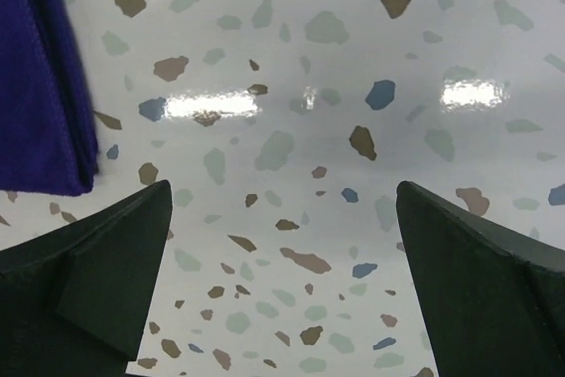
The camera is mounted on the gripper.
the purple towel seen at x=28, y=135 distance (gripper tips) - 162 mm
